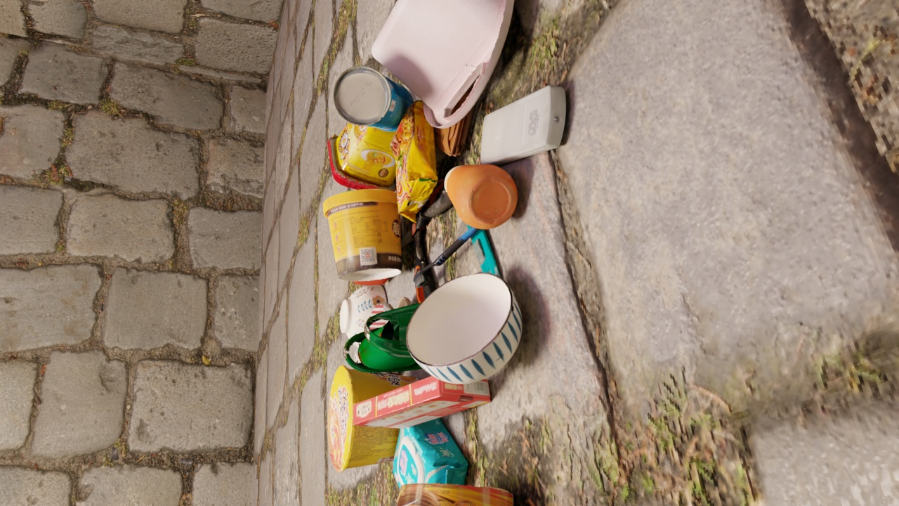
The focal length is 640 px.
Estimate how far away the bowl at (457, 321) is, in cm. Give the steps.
Opposite edges: (407, 328), (522, 328)
Physical size parallel to the image plane: about 11.4 cm
Size in pixels = 522 - 407 = 115 px
Depth = focal length * physical size / size in pixels = 640 * 11.4 / 115 = 63.4 cm
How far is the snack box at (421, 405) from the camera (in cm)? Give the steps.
Opposite edges: (353, 421), (488, 381)
Physical size parallel to the image plane: about 15.6 cm
Size in pixels = sqrt((488 - 353)^2 + (421 - 381)^2) = 141 px
Depth = focal length * physical size / size in pixels = 640 * 15.6 / 141 = 70.8 cm
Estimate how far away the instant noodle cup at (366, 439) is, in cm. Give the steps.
Opposite edges: (342, 365), (342, 471)
Physical size parallel to the image plane: about 14.3 cm
Size in pixels = 471 - 365 = 106 px
Depth = focal length * physical size / size in pixels = 640 * 14.3 / 106 = 86.3 cm
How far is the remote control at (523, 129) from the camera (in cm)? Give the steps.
Opposite edges: (480, 139), (566, 113)
Physical size parallel to the image plane: about 9.0 cm
Size in pixels = sqrt((566 - 480)^2 + (139 - 113)^2) = 90 px
Depth = focal length * physical size / size in pixels = 640 * 9.0 / 90 = 64.0 cm
